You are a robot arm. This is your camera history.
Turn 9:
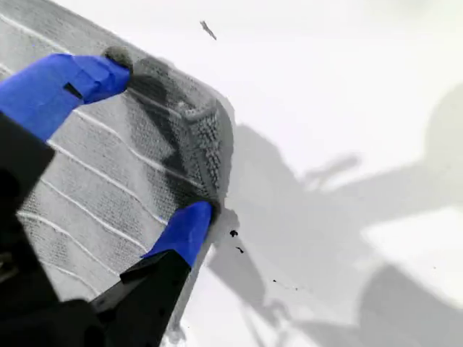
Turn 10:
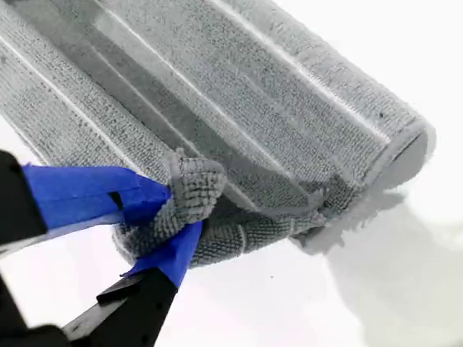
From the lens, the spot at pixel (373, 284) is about 19 cm away.
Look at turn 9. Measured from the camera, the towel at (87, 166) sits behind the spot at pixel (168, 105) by 3 cm.
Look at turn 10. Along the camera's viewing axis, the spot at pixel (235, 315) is 25 cm out.
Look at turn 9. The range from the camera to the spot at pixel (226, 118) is 12 cm.
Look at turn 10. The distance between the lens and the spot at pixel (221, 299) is 25 cm.
